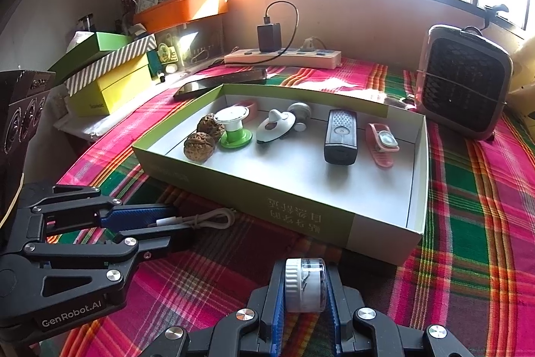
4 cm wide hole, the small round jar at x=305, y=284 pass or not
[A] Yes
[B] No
[A]
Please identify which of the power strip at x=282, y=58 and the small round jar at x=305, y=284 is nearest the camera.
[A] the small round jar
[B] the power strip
[A]
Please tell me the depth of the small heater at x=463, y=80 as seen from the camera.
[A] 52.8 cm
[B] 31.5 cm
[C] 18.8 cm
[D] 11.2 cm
[C]
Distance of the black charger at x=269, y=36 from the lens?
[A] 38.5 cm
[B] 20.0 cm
[A]
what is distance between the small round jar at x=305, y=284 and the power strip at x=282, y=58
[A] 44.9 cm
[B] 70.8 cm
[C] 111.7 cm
[A]
